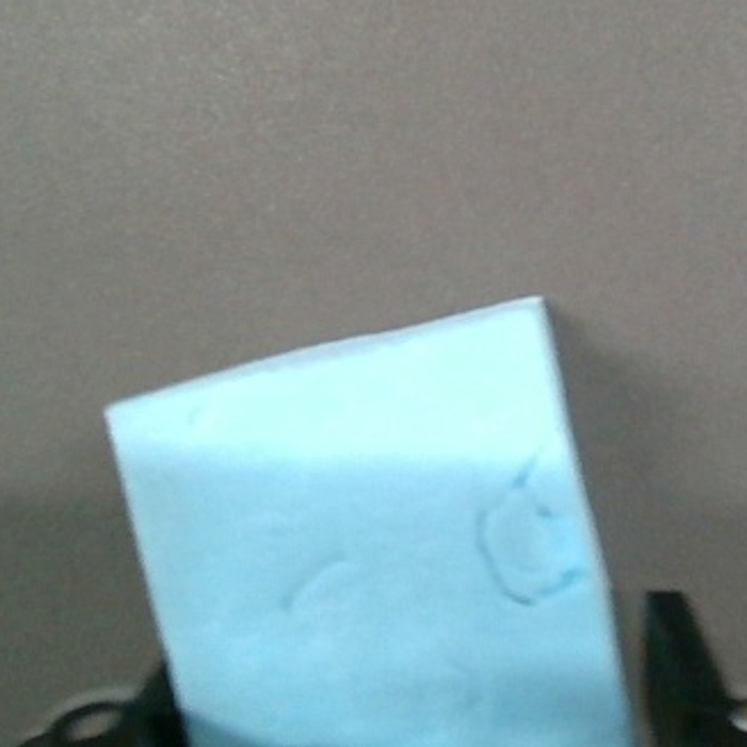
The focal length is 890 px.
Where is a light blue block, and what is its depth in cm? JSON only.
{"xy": [359, 512], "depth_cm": 11.8}
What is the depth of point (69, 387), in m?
0.17
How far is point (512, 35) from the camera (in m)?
0.16
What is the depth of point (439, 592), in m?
0.12
